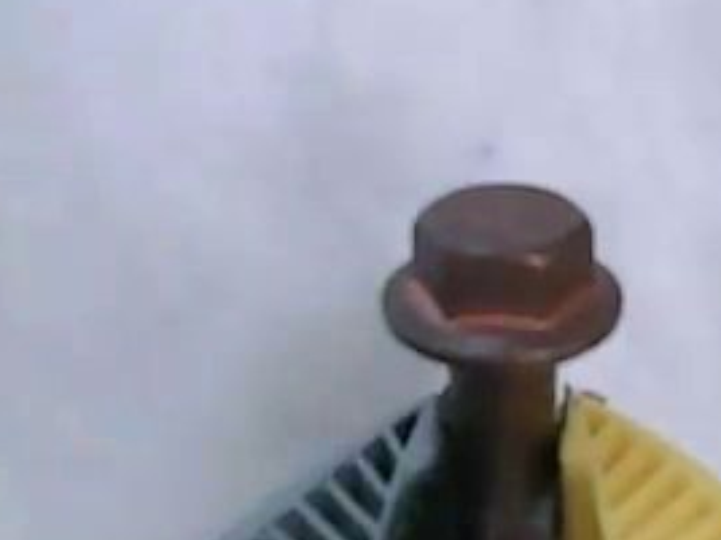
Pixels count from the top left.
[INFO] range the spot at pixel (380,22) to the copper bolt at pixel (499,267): 43 millimetres
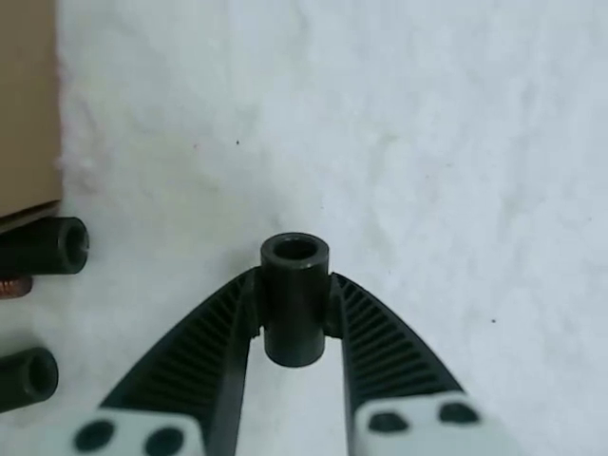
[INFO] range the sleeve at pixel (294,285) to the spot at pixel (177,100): 69 millimetres
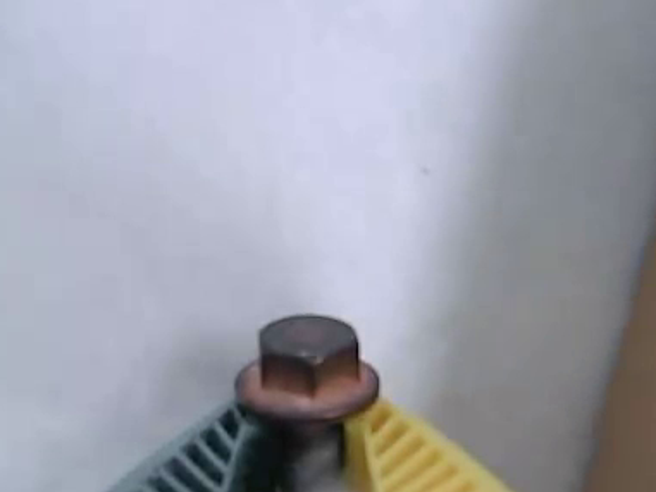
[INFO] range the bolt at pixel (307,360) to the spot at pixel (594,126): 61 millimetres
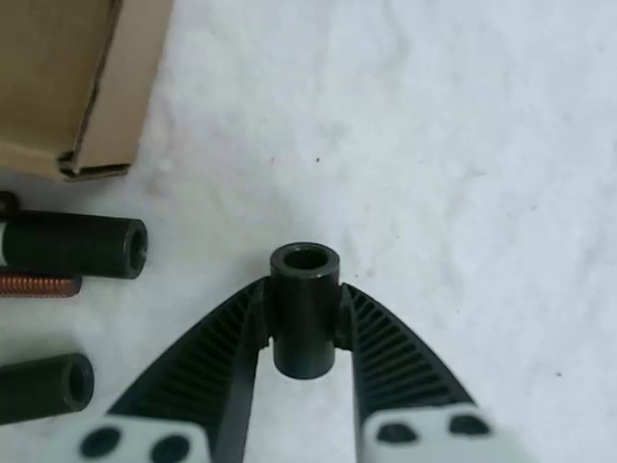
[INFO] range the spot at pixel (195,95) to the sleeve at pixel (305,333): 76 millimetres
